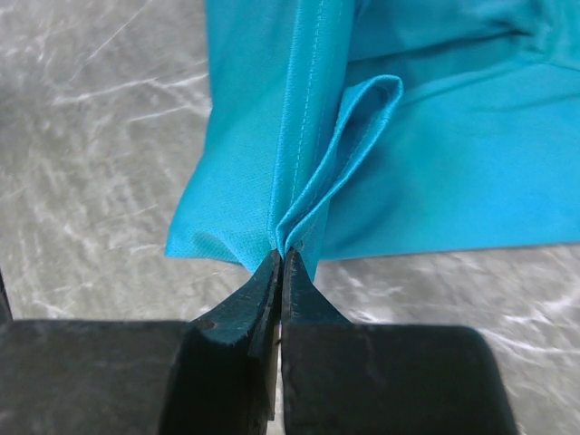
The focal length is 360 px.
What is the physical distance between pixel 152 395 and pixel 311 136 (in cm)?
14.7

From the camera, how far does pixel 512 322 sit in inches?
7.88

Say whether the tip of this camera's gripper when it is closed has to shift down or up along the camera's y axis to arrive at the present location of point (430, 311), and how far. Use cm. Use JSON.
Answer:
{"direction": "down", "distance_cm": 3.9}

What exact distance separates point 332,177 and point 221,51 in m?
0.149

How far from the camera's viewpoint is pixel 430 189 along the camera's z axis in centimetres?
20.8

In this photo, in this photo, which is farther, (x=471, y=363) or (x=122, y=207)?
(x=122, y=207)

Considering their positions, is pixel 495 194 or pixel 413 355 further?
pixel 495 194

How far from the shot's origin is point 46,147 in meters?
0.318

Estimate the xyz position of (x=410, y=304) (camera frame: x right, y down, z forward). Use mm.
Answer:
(70, 54, 217)

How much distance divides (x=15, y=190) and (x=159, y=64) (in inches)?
7.41

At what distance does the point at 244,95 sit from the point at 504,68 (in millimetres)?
156

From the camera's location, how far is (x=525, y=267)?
19.9 centimetres

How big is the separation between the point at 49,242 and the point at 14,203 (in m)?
0.059

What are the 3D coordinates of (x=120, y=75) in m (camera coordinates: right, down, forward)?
(-0.146, -0.116, 0.293)

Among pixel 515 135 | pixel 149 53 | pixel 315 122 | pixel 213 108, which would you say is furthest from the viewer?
pixel 149 53

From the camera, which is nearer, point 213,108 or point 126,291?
point 213,108

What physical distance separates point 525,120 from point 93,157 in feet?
1.035

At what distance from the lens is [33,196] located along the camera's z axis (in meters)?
0.321

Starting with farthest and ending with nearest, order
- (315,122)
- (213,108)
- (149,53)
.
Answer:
(149,53) → (213,108) → (315,122)

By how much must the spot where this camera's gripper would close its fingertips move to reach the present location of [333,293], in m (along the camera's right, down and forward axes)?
(0.029, 0.032, 0.083)

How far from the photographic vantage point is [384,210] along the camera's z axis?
0.216m

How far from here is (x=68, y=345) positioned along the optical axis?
0.033 meters

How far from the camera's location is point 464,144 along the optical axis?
7.98 inches

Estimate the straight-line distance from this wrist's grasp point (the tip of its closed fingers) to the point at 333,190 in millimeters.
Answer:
42

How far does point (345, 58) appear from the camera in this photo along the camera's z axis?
0.600 ft

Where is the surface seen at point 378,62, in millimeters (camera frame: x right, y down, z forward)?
(50, -94, 217)

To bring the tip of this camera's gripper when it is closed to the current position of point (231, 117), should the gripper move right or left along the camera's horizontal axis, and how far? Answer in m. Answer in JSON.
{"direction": "left", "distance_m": 0.038}
